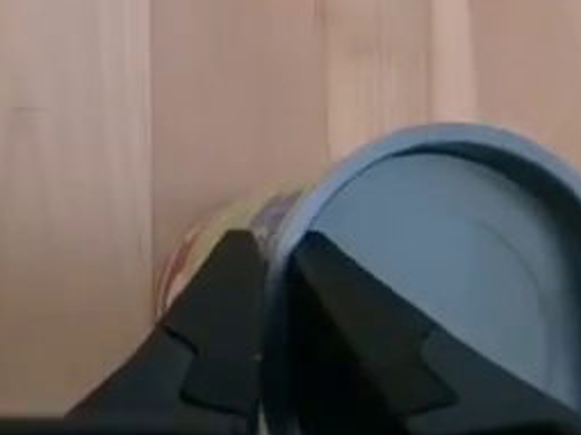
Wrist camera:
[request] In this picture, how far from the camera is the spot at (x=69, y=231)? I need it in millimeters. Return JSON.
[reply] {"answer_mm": 171}
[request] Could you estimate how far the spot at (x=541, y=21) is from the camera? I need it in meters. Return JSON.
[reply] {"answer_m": 0.225}
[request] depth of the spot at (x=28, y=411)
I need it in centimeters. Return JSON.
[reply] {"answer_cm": 16.6}
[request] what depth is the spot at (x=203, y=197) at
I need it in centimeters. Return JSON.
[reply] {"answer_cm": 18.4}
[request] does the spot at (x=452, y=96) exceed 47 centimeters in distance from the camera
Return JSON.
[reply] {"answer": false}
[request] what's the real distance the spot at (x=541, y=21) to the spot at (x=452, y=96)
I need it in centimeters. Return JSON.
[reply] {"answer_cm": 4.0}
